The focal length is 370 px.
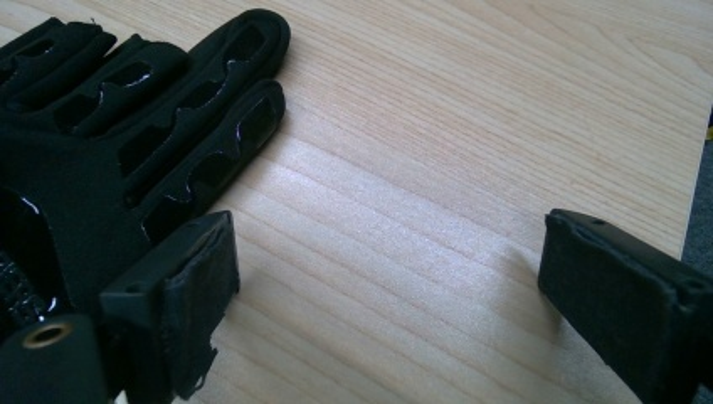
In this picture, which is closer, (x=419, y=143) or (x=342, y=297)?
(x=342, y=297)

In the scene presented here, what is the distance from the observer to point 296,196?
114 millimetres

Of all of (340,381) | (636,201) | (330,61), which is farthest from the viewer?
(330,61)

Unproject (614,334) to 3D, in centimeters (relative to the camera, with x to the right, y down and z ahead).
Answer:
(4.8, 2.4, 6.7)

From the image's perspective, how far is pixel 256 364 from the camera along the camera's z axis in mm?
93

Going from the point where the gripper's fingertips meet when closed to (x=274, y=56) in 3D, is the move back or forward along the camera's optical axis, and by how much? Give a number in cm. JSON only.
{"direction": "forward", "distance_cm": 1.9}

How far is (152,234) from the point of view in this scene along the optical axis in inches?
3.78

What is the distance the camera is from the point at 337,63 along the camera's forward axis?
0.140 metres

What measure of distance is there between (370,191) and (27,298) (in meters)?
0.091

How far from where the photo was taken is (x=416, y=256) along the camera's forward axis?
10.6cm

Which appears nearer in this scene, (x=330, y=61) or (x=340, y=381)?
(x=340, y=381)

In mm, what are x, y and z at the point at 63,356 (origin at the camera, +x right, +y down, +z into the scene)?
(-39, 20, 48)

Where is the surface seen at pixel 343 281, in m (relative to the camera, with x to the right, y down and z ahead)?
(-0.003, 0.023, 0.103)

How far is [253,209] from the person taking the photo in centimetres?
11.2

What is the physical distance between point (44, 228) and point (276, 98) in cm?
7.3

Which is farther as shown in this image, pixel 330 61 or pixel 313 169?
pixel 330 61

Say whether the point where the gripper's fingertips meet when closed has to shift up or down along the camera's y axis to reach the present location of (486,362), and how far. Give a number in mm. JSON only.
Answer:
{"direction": "down", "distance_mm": 35}

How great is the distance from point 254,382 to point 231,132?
72 mm

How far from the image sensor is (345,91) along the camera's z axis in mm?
133

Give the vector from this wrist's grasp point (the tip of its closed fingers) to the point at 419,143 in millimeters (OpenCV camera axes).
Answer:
(13, -26, 11)

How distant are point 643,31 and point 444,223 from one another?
122 millimetres

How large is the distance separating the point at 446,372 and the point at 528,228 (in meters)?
0.050

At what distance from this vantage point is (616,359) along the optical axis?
0.067 metres

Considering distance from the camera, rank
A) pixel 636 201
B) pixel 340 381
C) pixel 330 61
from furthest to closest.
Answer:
pixel 330 61 > pixel 636 201 > pixel 340 381

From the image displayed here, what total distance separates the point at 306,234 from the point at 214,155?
36mm

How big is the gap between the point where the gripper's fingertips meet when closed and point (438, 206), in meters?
0.017

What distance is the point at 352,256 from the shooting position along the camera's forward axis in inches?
4.18
